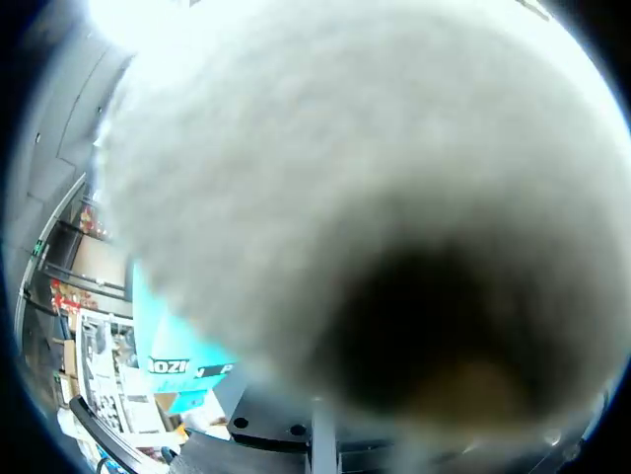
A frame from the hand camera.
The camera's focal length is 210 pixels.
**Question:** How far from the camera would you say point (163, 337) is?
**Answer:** It's about 15.8 cm away.

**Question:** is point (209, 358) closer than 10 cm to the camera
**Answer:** nope

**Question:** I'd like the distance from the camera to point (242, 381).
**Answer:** The depth is 27.8 cm.

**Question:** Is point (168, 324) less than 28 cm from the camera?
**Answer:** yep

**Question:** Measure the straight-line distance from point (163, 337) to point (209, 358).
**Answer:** Estimated: 10.2 cm.

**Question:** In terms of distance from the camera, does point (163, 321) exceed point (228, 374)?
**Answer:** nope

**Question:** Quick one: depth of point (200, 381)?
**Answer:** About 26.8 cm.

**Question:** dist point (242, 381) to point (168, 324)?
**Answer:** ~19.7 cm

